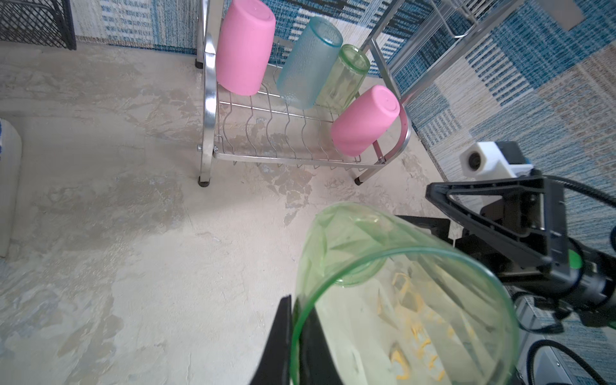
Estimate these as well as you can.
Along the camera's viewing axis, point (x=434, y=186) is 18 cm out.
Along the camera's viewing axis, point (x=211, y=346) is 25 cm out.
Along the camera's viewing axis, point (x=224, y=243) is 30 cm out.
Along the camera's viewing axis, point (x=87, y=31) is 34 cm out.
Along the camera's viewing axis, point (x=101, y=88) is 31 cm out.
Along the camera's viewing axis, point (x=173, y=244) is 27 cm out.
